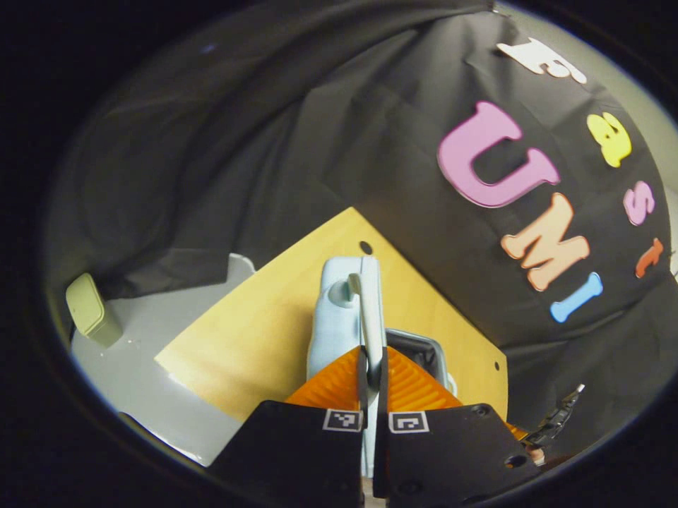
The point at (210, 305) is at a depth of 86cm.
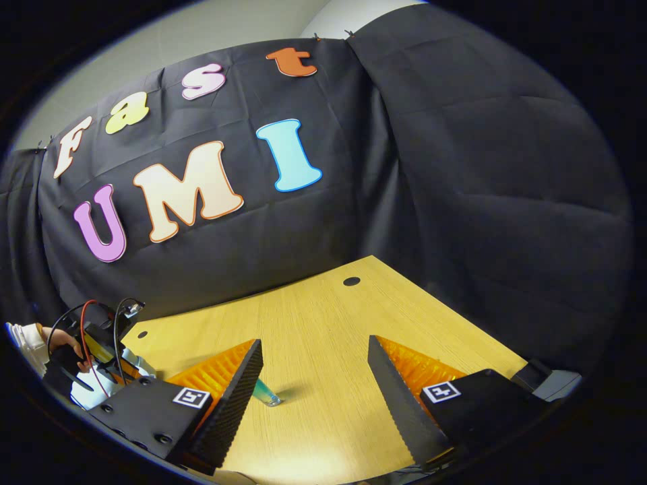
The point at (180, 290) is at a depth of 68cm.
